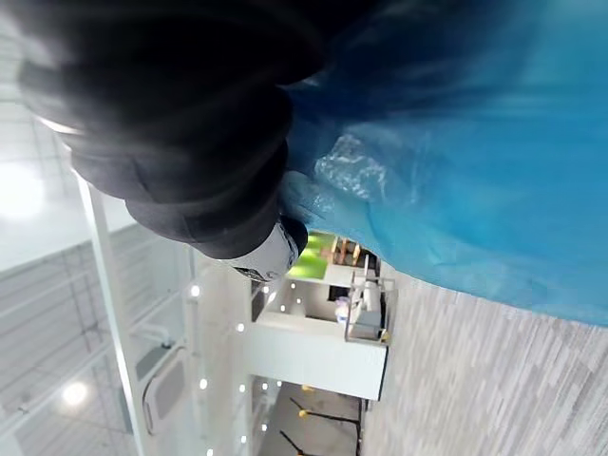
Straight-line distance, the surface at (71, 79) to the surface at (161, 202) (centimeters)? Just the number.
4.5
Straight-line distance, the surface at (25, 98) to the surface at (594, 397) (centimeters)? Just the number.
129.1
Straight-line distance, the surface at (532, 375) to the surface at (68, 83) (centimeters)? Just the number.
145.7
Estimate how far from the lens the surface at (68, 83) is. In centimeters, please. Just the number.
6.3
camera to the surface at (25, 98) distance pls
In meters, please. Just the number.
0.072
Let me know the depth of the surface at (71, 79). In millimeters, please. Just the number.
63
